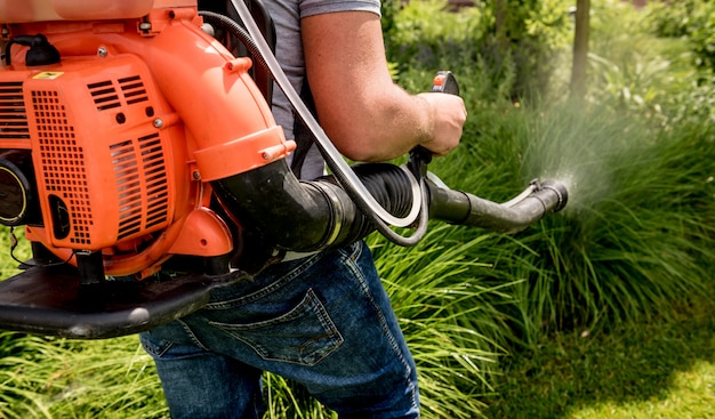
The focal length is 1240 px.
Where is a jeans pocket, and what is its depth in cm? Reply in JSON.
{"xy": [291, 333], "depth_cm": 184.8}
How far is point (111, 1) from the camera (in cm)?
147.5
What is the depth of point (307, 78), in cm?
174.5
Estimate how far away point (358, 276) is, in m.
1.872
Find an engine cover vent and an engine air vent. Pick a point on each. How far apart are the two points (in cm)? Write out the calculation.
Engine cover vent: pixel (139, 184), depth ≈ 151.0 cm
Engine air vent: pixel (63, 163), depth ≈ 147.6 cm
Offset across the image ≈ 8.8 cm
Depth offset = 151.0 - 147.6 = 3.4 cm
Distance = √(offset across the image² + depth offset²) = √(8.8² + 3.4²) = 9.4 cm
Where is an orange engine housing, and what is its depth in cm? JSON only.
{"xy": [98, 148], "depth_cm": 146.3}
